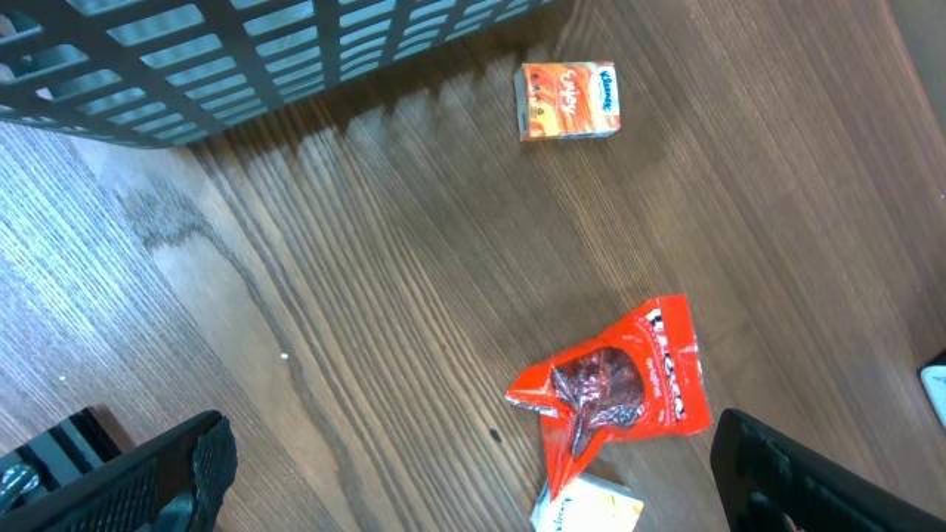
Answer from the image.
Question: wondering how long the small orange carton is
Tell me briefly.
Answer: It's about 7.8 centimeters long.

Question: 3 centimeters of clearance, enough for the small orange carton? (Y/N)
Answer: N

